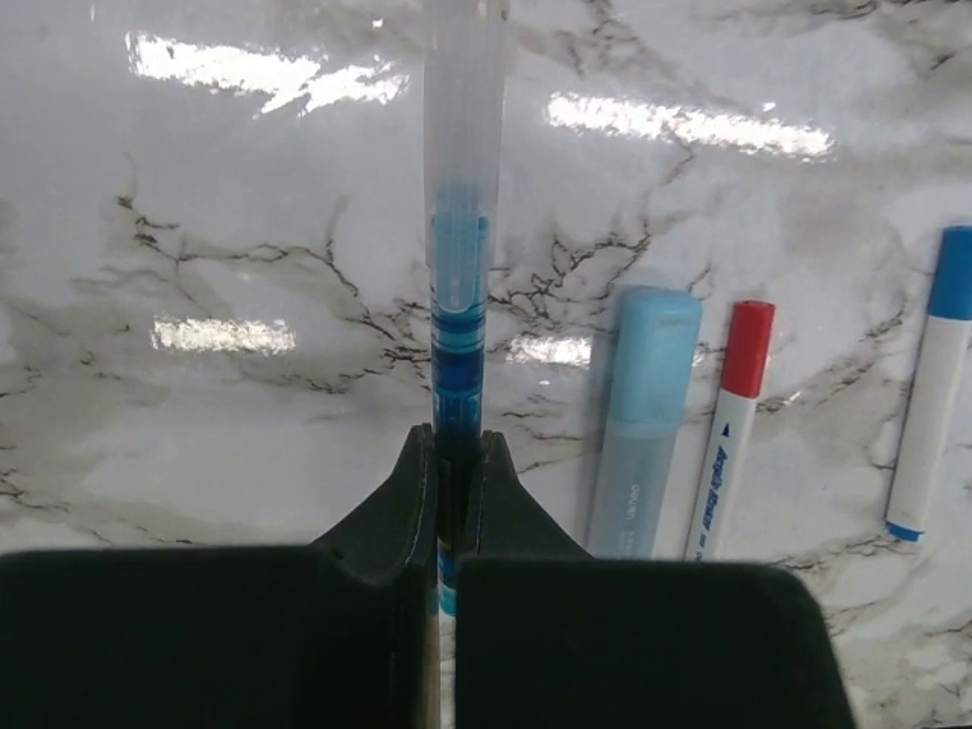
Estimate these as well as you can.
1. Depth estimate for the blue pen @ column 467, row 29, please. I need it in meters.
0.153
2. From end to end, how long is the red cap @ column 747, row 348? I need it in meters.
0.032
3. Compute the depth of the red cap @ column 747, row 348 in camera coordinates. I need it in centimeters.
19.4
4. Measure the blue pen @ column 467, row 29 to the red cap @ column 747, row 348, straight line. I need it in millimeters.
128
